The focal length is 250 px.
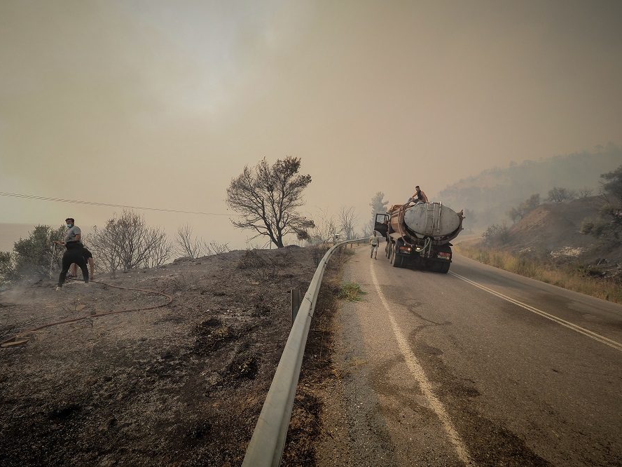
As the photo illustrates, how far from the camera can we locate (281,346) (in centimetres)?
362

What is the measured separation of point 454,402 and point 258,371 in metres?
2.16

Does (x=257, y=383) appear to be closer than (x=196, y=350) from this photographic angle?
Yes

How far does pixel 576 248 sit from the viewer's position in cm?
2283

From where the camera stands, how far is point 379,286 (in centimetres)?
744

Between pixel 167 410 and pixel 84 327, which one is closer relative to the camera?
pixel 167 410

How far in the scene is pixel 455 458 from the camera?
76.6 inches

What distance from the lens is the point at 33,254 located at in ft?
58.6

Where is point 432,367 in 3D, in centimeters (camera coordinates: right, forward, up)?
(158, 322, -174)

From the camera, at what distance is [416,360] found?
3374mm

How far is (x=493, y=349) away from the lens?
3.84 m

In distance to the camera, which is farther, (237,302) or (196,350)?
(237,302)

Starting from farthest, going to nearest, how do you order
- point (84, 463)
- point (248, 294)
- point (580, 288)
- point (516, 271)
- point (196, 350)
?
point (516, 271) → point (580, 288) → point (248, 294) → point (196, 350) → point (84, 463)

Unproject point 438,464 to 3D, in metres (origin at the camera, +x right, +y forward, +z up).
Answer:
(0.97, 1.89, -1.76)

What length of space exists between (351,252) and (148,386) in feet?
44.9

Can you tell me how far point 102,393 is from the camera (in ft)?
8.66

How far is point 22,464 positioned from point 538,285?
13655 mm

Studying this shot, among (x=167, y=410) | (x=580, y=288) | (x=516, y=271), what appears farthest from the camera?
(x=516, y=271)

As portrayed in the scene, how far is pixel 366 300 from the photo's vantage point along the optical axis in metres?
6.05

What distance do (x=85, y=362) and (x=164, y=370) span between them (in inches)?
42.4

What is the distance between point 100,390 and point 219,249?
14784mm

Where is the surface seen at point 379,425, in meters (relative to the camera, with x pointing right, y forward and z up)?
(0.62, 2.25, -1.74)

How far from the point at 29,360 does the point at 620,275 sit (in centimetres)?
2238
